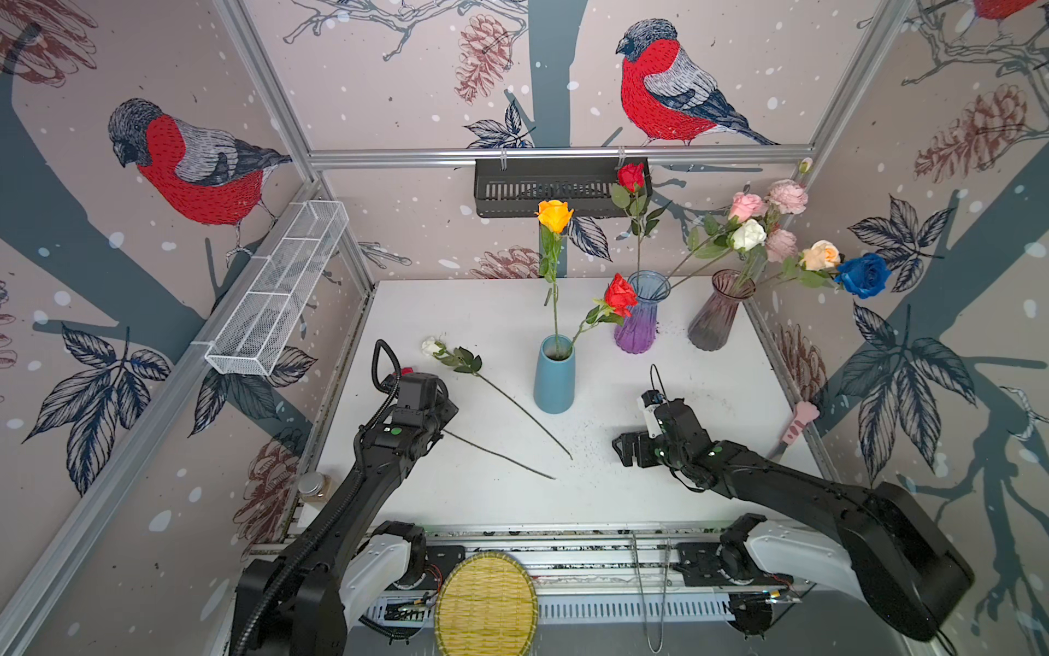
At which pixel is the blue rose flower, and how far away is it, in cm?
(865, 276), 64.2 cm
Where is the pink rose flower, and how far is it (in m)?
(744, 207), 0.775 m
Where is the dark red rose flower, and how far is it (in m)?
(629, 193), 0.869 m
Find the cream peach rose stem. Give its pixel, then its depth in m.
(814, 265), 0.691 m
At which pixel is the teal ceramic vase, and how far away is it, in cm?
(554, 393), 94.4 cm
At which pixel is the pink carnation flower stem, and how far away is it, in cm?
(781, 245), 86.3 cm
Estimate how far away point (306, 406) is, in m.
0.975
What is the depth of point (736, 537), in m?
0.647
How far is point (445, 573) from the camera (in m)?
0.730
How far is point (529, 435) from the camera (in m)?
0.923
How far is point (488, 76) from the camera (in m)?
0.865
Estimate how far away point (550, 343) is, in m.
0.849
